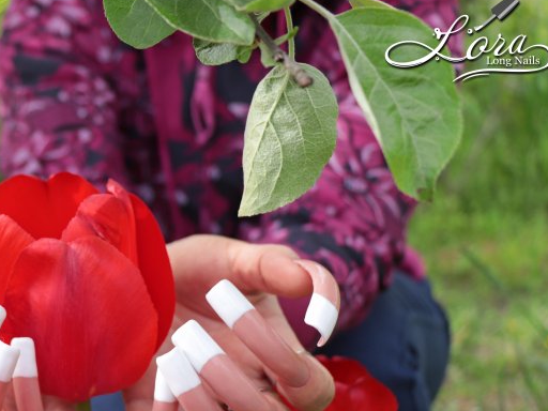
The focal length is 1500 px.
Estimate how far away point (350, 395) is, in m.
0.651
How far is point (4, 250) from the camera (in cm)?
58.3
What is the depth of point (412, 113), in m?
0.483
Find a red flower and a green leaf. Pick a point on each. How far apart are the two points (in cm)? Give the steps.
Red flower: at (70, 277), depth ~ 57.4 cm
Green leaf: at (401, 95), depth ~ 48.4 cm
Difference in the image plane ~ 13.0 cm
Depth difference = 57.4 - 48.4 = 9.0 cm
Straight-line distance = sqrt(difference in the image plane**2 + depth difference**2) = sqrt(13.0**2 + 9.0**2) = 15.8 cm
